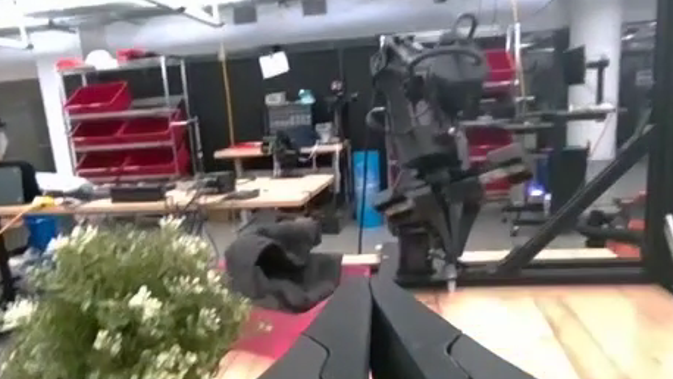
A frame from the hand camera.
Distance of the point at (106, 82) from the lens?

The point at (106, 82) sits about 4.99 meters away.

Please determine whether the point at (523, 2) is closer to the camera than the small potted plant at (124, 309). Answer yes or no.

no

What is the depth value of the point at (85, 184)?

That's 2.49 meters.

